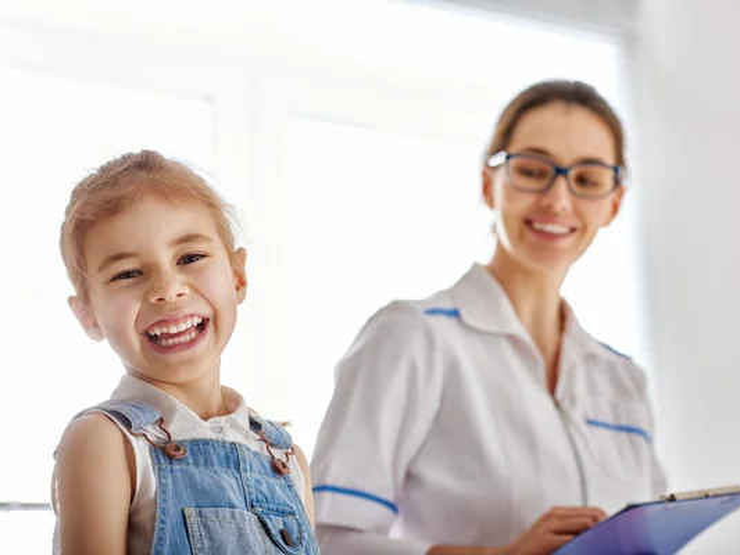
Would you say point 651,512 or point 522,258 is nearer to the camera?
point 651,512

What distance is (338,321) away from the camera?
290 centimetres

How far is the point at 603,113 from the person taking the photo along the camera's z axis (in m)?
1.75

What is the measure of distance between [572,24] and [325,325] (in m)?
1.17

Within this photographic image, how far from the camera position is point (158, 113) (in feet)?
9.24

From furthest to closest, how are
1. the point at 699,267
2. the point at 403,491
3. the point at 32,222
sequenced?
the point at 699,267, the point at 32,222, the point at 403,491

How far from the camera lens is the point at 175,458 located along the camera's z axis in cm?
98

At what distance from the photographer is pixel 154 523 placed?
94 cm

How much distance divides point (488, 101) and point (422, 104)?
0.23 meters

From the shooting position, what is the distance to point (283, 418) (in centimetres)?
276

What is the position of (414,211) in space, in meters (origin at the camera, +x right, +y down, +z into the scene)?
(0.12, -0.18, 3.06)

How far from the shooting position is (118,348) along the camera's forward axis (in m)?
1.03

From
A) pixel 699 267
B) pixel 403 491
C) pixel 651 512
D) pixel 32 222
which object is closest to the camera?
pixel 651 512

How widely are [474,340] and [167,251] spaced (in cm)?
69

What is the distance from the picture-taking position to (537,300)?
5.65ft

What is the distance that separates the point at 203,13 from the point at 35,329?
904 mm

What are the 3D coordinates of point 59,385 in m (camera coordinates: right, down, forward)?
(-0.70, 0.24, 2.58)

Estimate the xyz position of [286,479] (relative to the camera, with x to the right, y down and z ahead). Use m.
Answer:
(-0.08, 0.19, 1.08)

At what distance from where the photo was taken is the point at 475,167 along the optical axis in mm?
3211

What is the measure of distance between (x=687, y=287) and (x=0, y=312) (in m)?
1.82

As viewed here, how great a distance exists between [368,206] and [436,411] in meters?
1.50

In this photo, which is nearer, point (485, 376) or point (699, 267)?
point (485, 376)

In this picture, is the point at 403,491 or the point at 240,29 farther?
the point at 240,29
